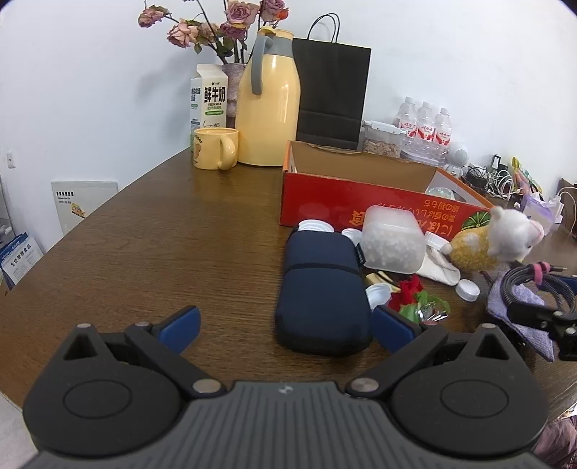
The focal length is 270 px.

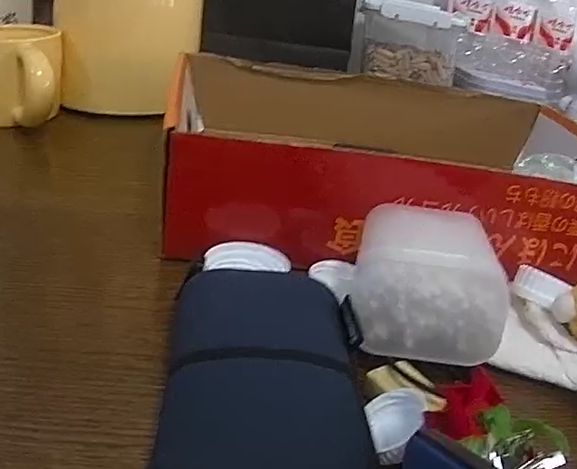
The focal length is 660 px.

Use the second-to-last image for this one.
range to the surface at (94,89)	671 mm
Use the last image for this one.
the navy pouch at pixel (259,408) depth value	203 mm
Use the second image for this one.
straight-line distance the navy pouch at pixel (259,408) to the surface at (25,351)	110 mm
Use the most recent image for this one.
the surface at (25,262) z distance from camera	314 mm
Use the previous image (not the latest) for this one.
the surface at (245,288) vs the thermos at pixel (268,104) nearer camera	the surface at (245,288)
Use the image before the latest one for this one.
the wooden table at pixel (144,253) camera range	260 mm
